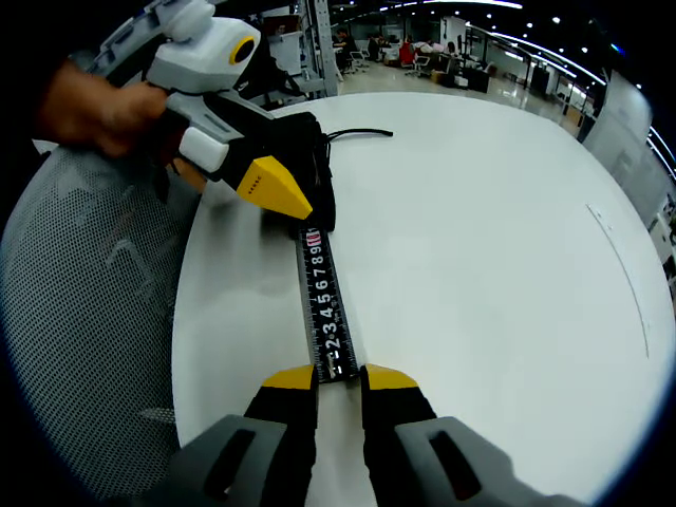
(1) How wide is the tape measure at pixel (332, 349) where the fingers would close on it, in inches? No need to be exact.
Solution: 1 in
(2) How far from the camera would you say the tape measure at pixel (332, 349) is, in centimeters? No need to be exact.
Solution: 12 cm
